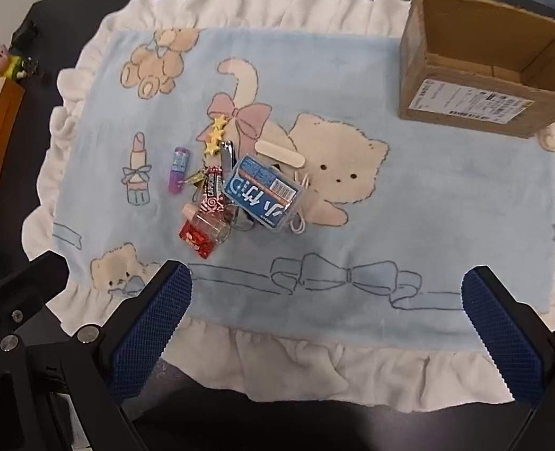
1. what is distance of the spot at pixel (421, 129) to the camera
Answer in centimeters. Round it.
Close to 32 centimeters.
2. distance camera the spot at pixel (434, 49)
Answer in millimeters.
310 millimeters or so.
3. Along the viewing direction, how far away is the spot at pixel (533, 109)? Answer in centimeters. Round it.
Its depth is about 23 centimeters.
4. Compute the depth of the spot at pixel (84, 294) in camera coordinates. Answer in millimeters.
Approximately 400 millimeters.
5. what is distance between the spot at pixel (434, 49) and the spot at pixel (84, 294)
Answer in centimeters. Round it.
About 56 centimeters apart.
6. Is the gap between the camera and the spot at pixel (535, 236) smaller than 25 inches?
Yes.
